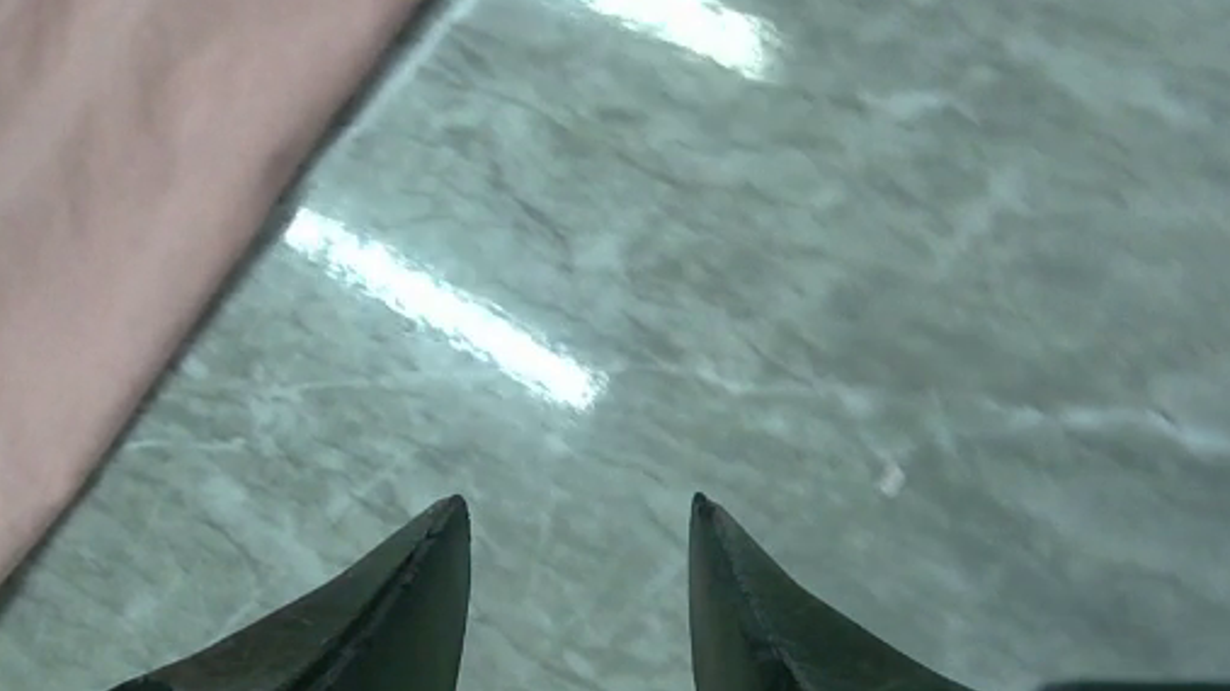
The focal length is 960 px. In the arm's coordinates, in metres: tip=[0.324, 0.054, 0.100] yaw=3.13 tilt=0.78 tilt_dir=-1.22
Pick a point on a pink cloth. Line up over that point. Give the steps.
Pink cloth: at (73, 88)
Spot straight below the gripper: (711, 426)
Gap right in the picture ≈ -0.186 m
Gap up in the picture ≈ 0.089 m
Picture right, in the arm's axes = (cos(yaw), sin(yaw)) = (cos(3.13), sin(3.13)) = (-1.000, 0.012)
Picture up, in the arm's axes = (-sin(yaw), cos(yaw)) = (-0.012, -1.000)
Move = gap right × picture right + gap up × picture up = -0.186 × (-1.000, 0.012) + 0.089 × (-0.012, -1.000) = (0.185, -0.091) m
New position = tip + move = (0.324, 0.054) + (0.185, -0.091) = (0.509, -0.037) m
Length of the move = √(0.185² + (-0.091)²) = 0.206 m
Lined up before the move (within 0.02 m)? 0.206 ≥ 0.02, so no
